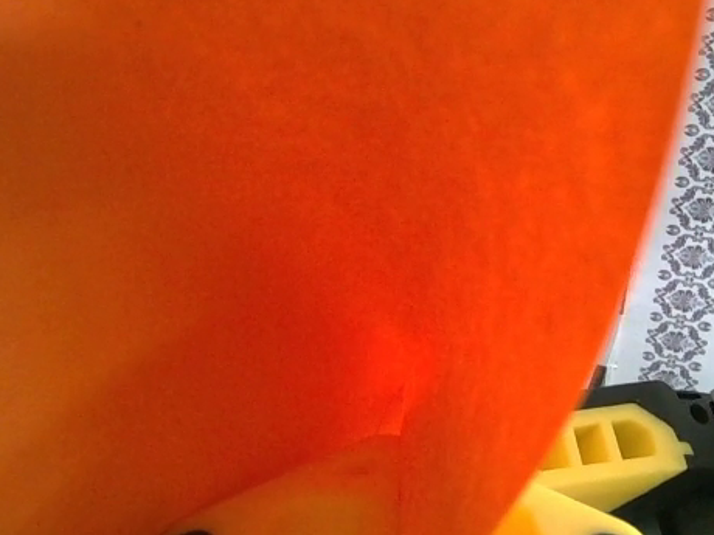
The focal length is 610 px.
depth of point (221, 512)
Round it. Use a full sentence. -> The estimated depth of point (221, 512) from the camera is 3 inches.
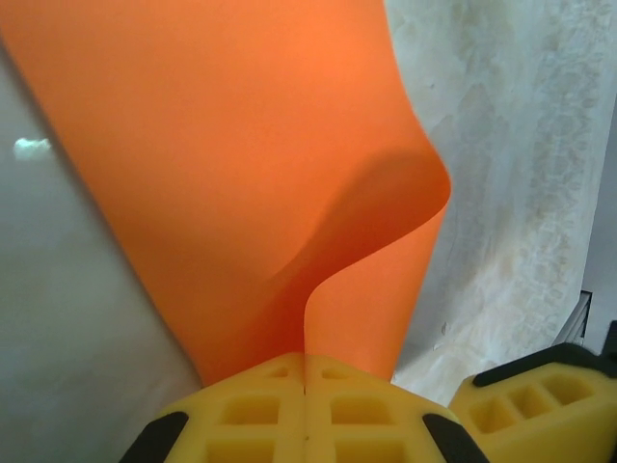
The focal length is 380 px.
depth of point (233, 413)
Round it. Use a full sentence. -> The estimated depth of point (233, 413) from the camera is 3 inches.
